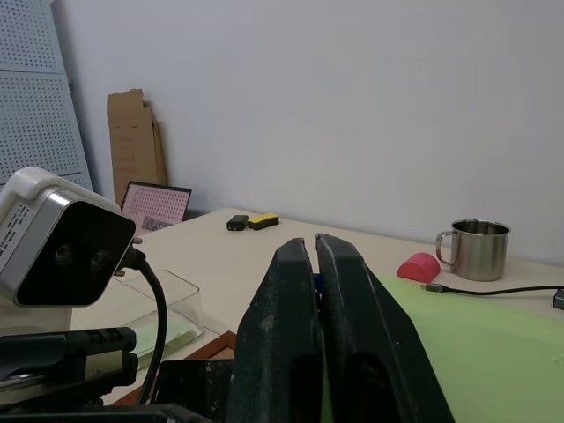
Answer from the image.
Give me the range from the camera to the surface at (167, 219). Tell me briefly.
The surface at (167, 219) is at a depth of 1014 mm.
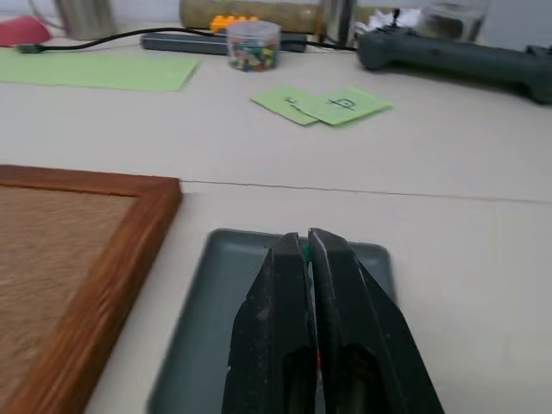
Give me the range from the camera to the surface at (160, 242). Tell me briefly.
The surface at (160, 242) is at a depth of 182 mm.
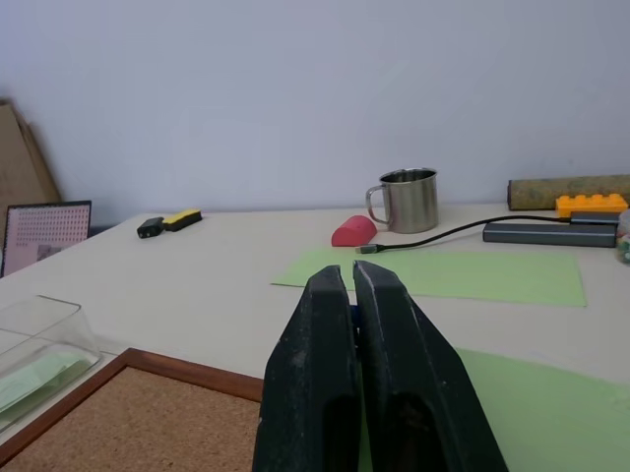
Give me the range from the camera to the surface at (114, 359). Tell me briefly.
The surface at (114, 359) is at a depth of 334 mm.
